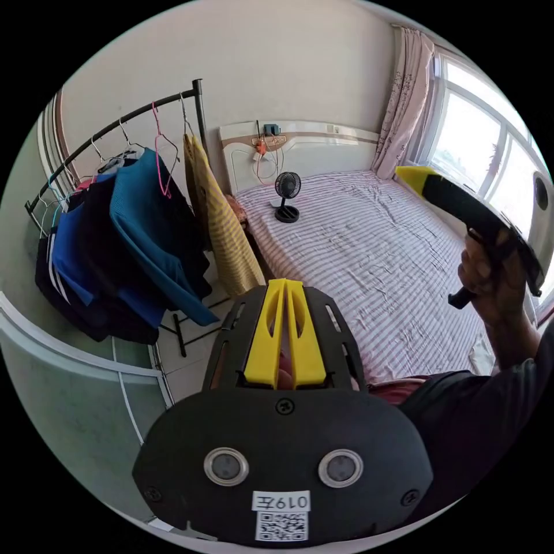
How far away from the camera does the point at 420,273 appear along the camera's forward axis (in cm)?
109.0

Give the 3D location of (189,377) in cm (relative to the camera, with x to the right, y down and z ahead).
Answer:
(-88.6, 94.9, 131.9)

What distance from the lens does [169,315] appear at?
1650mm

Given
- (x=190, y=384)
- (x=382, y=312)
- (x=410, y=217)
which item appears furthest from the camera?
(x=410, y=217)

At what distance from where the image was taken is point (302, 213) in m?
1.40

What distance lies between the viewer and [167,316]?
163.9cm

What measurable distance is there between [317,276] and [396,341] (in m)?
0.67

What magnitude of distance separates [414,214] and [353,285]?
162.0cm

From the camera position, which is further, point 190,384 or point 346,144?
point 346,144

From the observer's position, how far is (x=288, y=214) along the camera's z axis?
4.287 feet

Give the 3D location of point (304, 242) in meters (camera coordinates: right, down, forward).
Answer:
(0.201, -0.301, 1.211)

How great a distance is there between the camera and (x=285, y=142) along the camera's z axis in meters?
1.32

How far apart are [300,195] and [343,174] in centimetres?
100.5

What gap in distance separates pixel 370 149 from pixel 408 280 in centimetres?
224.5

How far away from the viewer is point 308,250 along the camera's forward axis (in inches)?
45.97

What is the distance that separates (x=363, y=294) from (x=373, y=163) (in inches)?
100.11

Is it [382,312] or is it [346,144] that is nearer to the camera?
[382,312]

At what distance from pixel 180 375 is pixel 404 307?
2.06 meters

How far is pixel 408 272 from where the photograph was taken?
109.8 cm

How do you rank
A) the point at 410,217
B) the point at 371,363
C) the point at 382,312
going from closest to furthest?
the point at 371,363, the point at 382,312, the point at 410,217

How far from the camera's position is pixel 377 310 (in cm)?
92.2

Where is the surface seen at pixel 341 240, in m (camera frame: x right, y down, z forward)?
(0.512, -0.329, 1.239)
